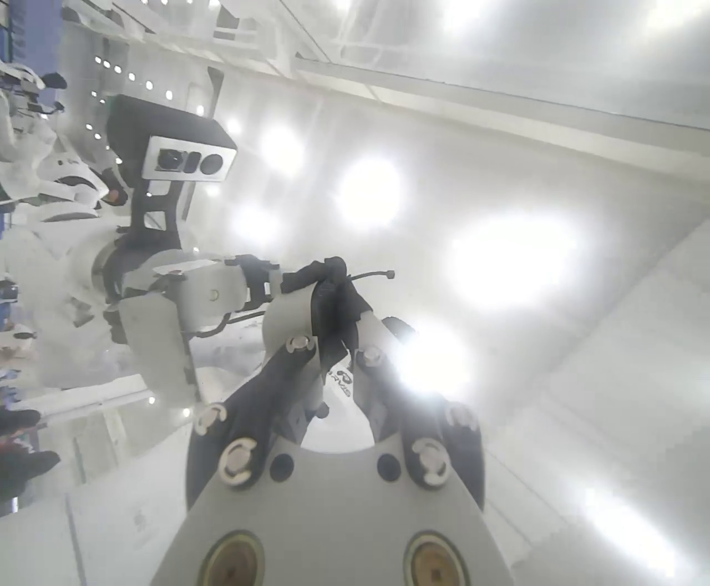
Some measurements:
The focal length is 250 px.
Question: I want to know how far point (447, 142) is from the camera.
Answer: 4.227 metres

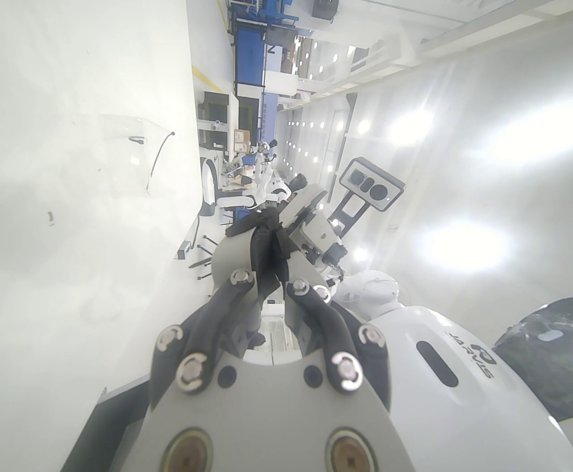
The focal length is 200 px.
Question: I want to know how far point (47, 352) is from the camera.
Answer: 0.172 metres

